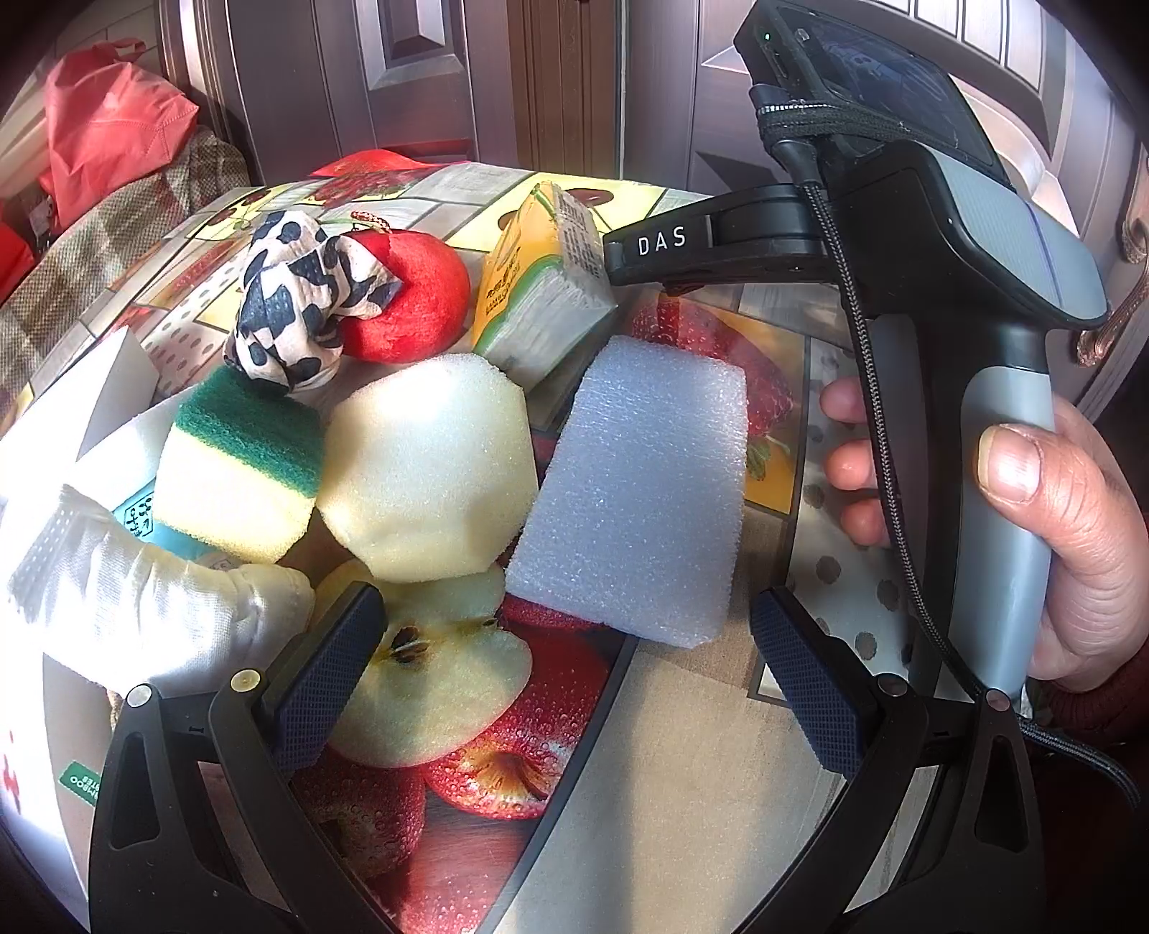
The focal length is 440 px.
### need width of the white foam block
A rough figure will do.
5 centimetres

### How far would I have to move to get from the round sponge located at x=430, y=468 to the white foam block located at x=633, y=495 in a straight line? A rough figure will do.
5 centimetres

